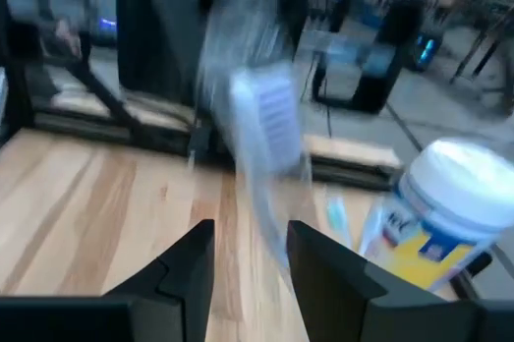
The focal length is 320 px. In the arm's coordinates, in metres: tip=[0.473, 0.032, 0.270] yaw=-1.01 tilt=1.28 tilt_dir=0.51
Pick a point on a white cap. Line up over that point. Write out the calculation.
White cap: at (469, 181)
Going straight down, the gripper lands: below the picture
Offset right in the picture ~ 0.239 m
Offset up in the picture ~ 0.161 m
Picture right, in the arm's axes = (cos(yaw), sin(yaw)) = (cos(-1.01), sin(-1.01)) = (0.532, -0.847)
Picture up, in the arm's axes = (-sin(yaw), cos(yaw)) = (0.847, 0.532)
Move = offset right * picture right + offset up * picture up = 0.239 * (0.532, -0.847) + 0.161 * (0.847, 0.532) = (0.264, -0.117) m
New position = tip + move = (0.473, 0.032) + (0.264, -0.117) = (0.737, -0.085) m
Length of the move = sqrt(0.264**2 + (-0.117)**2) = 0.289 m
Lined up before the move (within 0.02 m)? 0.289 >= 0.02, so no
